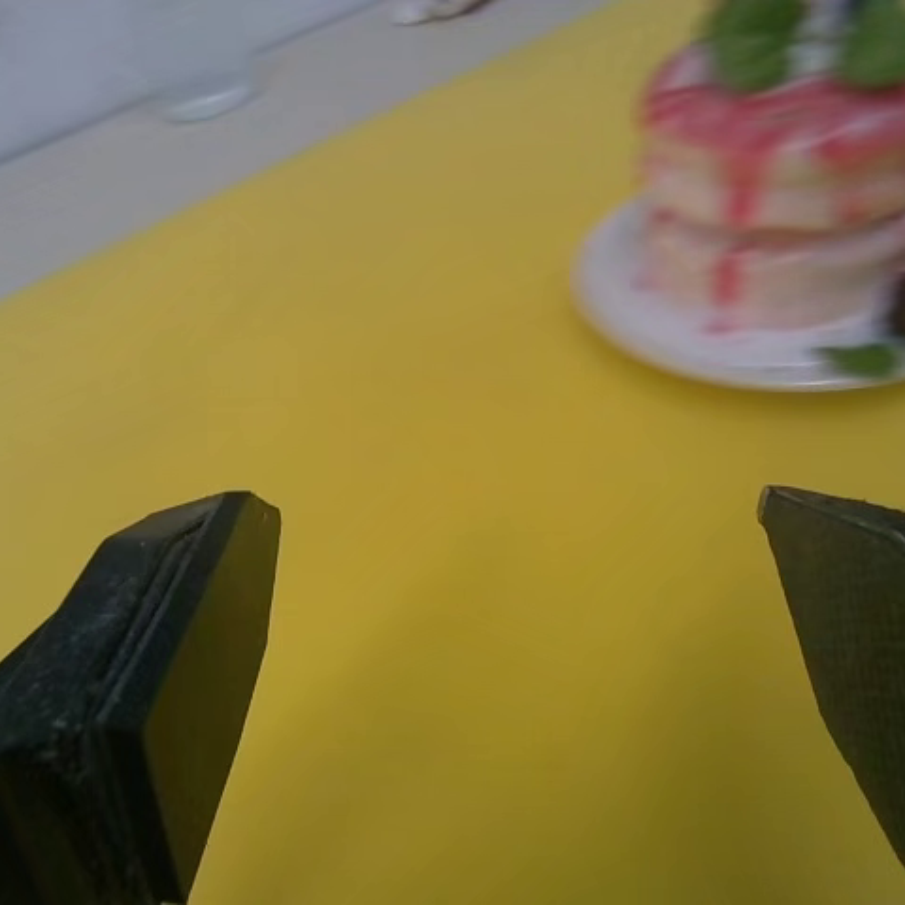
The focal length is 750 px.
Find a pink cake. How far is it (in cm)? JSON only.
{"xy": [798, 189], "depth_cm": 16.9}
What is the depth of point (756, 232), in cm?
17.8
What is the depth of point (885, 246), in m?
0.181
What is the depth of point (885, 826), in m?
0.074
